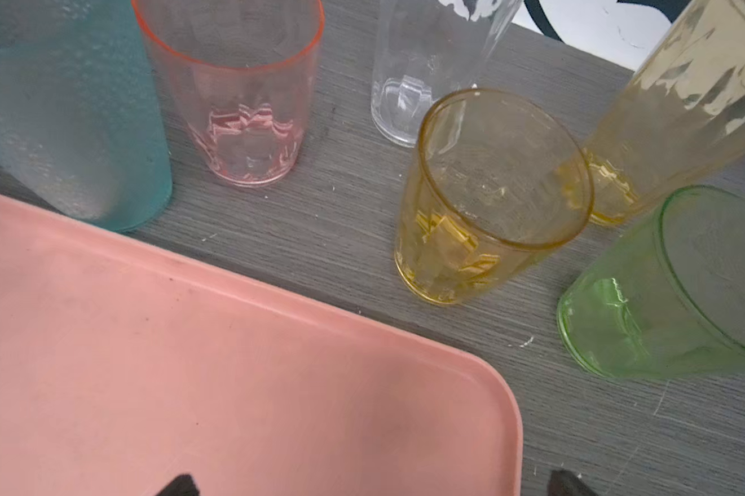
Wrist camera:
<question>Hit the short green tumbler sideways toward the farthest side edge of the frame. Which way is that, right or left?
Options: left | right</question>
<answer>left</answer>
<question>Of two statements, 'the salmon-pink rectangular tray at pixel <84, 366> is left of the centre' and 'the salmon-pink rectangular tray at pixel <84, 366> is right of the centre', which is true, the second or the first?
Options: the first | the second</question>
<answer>the first</answer>
